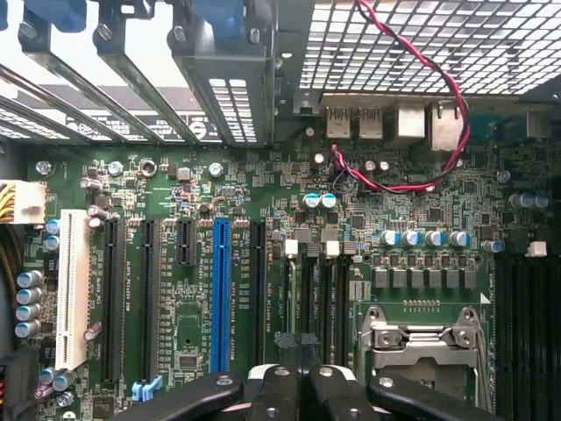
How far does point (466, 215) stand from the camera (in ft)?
0.673

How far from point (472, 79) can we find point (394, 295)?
0.394 ft

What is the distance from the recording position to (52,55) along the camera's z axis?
97 mm

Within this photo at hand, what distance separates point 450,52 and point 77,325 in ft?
0.731

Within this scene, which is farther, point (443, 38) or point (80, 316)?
point (80, 316)

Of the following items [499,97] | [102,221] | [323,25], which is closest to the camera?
[323,25]

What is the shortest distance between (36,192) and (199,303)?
0.110 m

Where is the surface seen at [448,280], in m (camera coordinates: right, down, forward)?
(0.097, 0.038, 0.198)

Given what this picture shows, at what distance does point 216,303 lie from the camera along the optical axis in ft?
0.628

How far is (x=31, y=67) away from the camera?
10.8 cm

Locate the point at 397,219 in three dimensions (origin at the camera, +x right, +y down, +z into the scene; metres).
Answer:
(0.070, 0.003, 0.204)

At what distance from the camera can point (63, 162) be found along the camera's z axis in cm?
20.1

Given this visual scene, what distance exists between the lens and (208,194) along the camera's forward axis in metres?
0.203

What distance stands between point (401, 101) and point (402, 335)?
0.130 meters

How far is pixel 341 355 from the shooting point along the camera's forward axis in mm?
197

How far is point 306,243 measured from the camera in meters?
0.199

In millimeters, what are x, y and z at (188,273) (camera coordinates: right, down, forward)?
(-53, 34, 201)

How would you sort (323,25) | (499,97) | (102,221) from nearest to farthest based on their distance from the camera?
(323,25) < (499,97) < (102,221)

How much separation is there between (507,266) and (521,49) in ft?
0.414

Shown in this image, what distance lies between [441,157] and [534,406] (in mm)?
154

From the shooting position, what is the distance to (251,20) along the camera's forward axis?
3.62 inches
